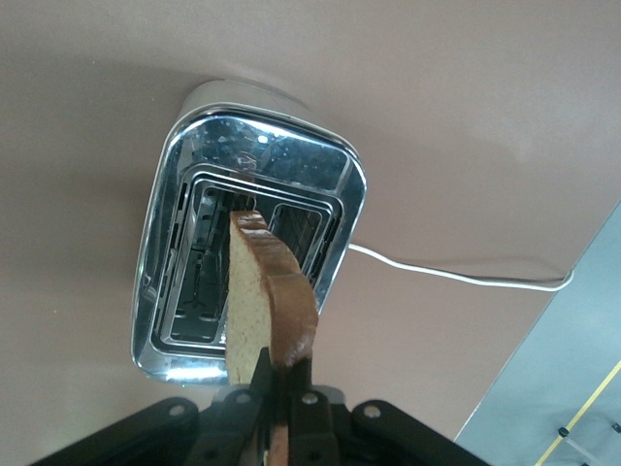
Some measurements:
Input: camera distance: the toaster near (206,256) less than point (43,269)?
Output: Yes
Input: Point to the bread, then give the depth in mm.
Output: (262,307), 156 millimeters
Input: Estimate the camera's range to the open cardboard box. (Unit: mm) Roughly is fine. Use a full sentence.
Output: This image doesn't seem to have an open cardboard box in it.
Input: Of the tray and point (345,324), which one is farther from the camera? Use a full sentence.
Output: No tray in view, so I can't say.
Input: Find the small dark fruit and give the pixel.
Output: I can't tell, because I don't see any small dark fruit.
